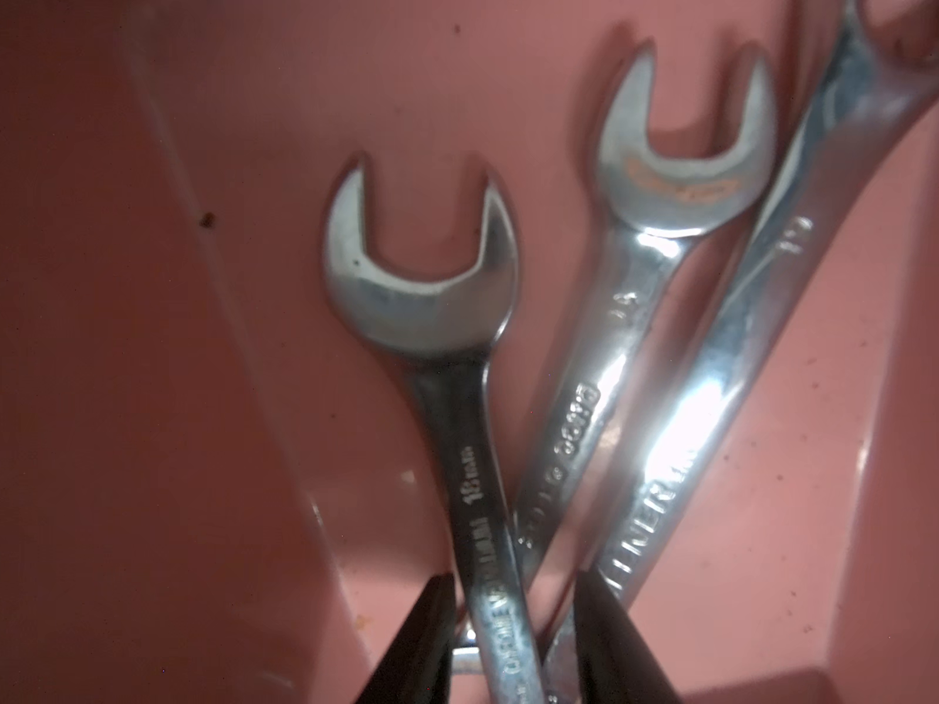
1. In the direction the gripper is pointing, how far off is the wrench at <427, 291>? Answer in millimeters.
That'd be 7 mm.
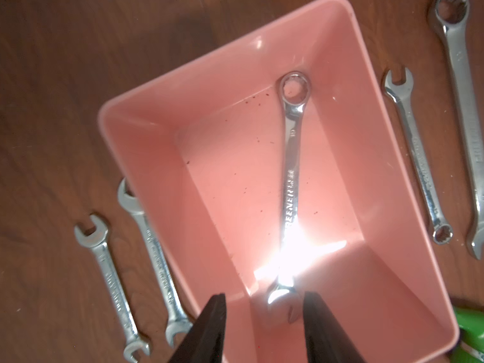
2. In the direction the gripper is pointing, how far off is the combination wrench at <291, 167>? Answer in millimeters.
That'd be 138 mm.
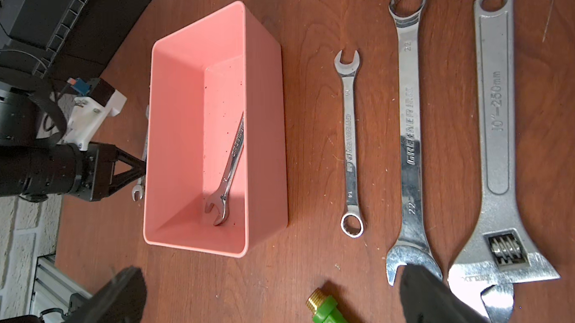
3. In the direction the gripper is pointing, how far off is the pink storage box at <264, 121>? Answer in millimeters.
That'd be 199 mm.
